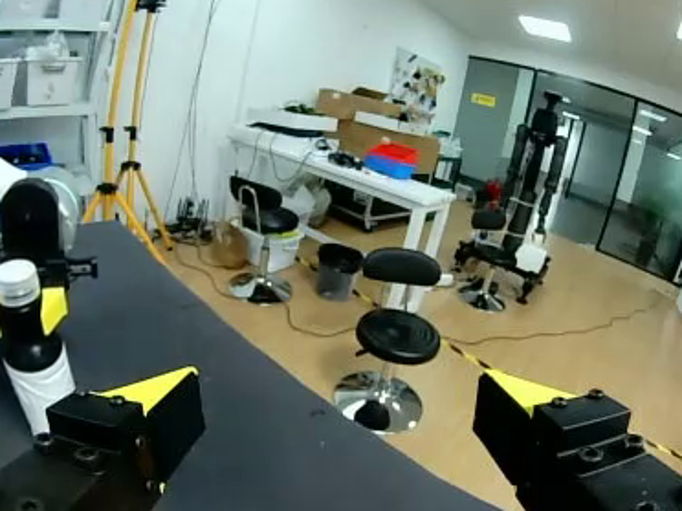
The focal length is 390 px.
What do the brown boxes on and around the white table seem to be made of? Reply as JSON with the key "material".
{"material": "cardboard"}
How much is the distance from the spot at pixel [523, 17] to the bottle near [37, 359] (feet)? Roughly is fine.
16 feet
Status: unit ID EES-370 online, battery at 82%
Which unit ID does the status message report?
EES-370
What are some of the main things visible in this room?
There are black stools, a white table, cardboard boxes, a yellow tripod, a bottle, a dark bin and glass partitions.
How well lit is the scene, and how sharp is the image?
Brightly lit, slightly soft
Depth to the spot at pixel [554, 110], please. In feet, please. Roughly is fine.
8 feet
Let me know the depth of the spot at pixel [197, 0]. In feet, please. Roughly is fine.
7 feet
